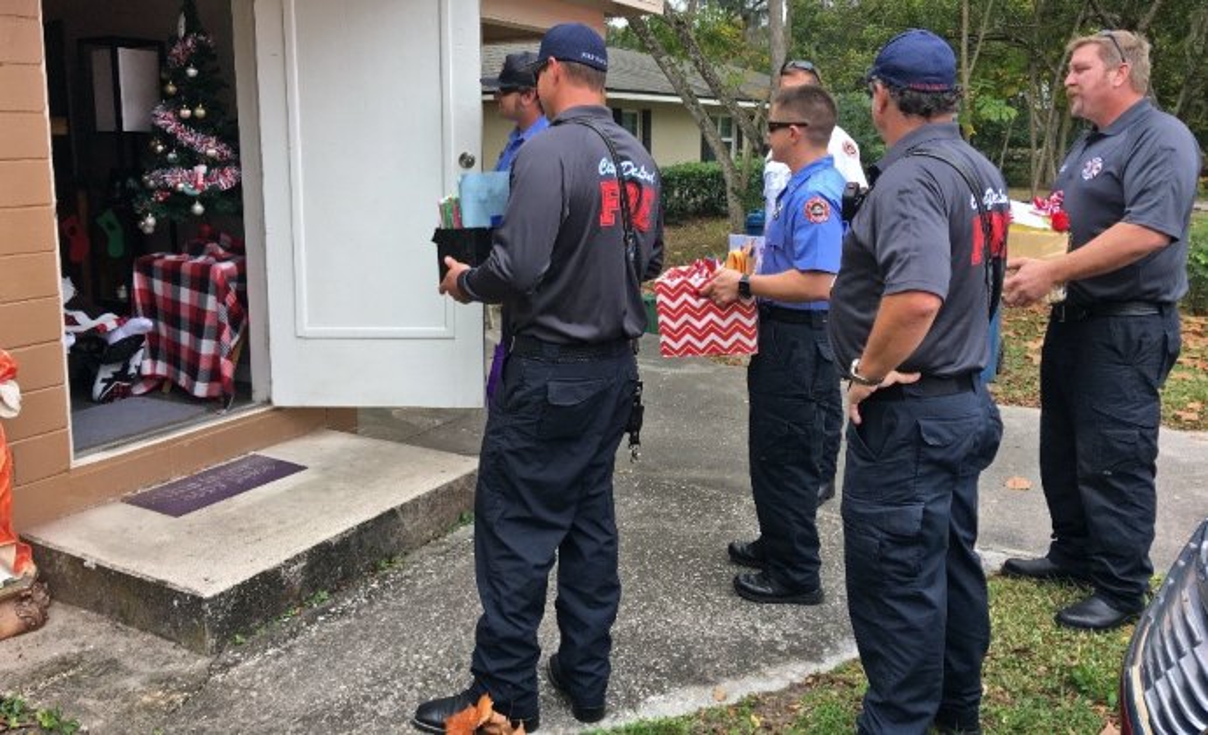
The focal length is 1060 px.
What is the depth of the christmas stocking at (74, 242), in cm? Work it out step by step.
Edge pixels: (71, 214), (78, 264)
Physical size ≈ 30.9 cm
Apparent size = √((78 − 71)² + (264 − 214)²) = 50 px
Depth = focal length × physical size / apparent size = 1060 × 30.9 / 50 = 655.1 cm
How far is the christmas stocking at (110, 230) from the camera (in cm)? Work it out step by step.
Edge pixels: (103, 210), (120, 257)
Physical size ≈ 30.0 cm
Apparent size = √((120 − 103)² + (257 − 210)²) = 50 px
Depth = focal length × physical size / apparent size = 1060 × 30.0 / 50 = 636.0 cm
